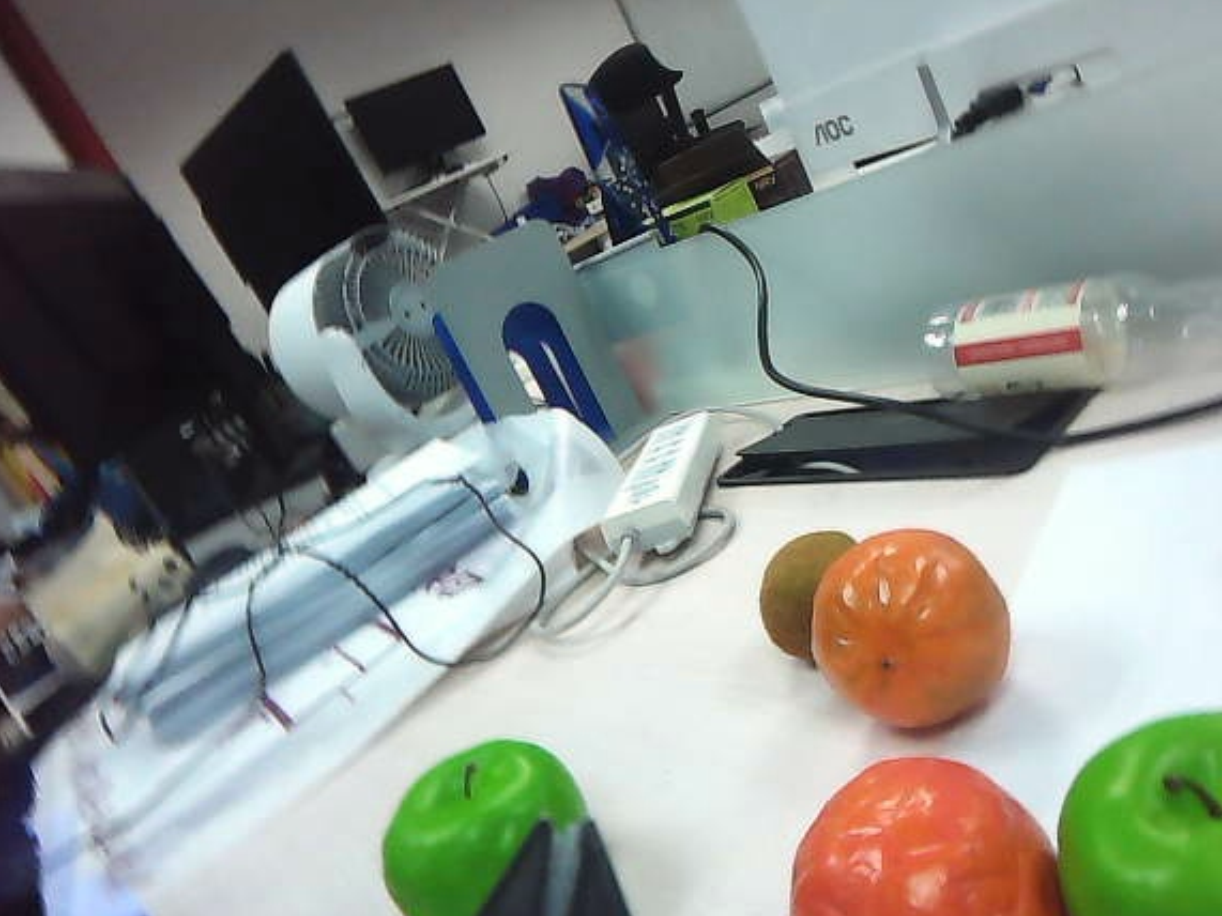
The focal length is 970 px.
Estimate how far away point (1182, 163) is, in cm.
55.0
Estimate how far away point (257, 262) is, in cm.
177.1
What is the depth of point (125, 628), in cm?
94.7
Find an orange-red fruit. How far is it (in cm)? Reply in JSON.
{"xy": [932, 874], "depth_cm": 24.7}
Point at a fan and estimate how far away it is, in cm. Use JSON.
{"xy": [375, 330], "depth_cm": 103.8}
